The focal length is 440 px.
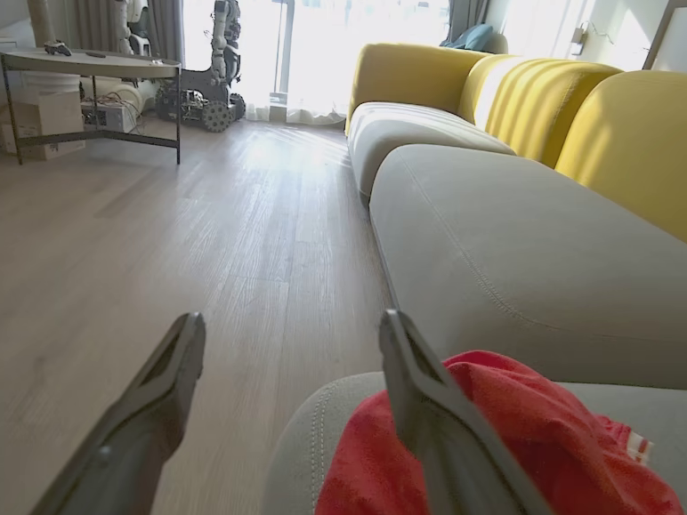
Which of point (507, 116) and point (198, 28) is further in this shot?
point (198, 28)

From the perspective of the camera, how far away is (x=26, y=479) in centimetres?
62.0

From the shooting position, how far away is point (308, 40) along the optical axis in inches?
141.40

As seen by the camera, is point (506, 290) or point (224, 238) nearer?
point (506, 290)

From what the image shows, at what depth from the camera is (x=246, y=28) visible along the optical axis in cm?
350.3

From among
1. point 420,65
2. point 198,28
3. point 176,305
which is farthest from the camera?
point 198,28

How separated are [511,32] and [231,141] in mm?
1954

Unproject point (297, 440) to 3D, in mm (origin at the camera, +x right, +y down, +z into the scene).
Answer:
(-43, 170, 413)

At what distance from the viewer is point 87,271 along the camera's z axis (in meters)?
1.176

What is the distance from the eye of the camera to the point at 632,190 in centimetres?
124.0

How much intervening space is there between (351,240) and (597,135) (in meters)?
0.814

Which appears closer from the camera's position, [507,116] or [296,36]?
[507,116]

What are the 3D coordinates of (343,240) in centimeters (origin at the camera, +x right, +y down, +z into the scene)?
(-0.2, -6.0, 161.8)

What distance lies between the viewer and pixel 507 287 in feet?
2.249

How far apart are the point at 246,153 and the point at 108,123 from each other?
854 millimetres

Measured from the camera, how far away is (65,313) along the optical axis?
0.994 m

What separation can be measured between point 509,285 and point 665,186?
71.2 centimetres

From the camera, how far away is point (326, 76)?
3.714m

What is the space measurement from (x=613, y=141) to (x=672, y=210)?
33.2cm

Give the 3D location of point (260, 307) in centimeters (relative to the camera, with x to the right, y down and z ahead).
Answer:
(-21.7, 13.1, 114.8)

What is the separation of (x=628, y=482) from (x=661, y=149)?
117.7 centimetres

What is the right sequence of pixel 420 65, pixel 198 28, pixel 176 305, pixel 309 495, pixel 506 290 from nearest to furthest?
pixel 309 495 < pixel 506 290 < pixel 176 305 < pixel 420 65 < pixel 198 28

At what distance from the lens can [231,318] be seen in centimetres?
108.2
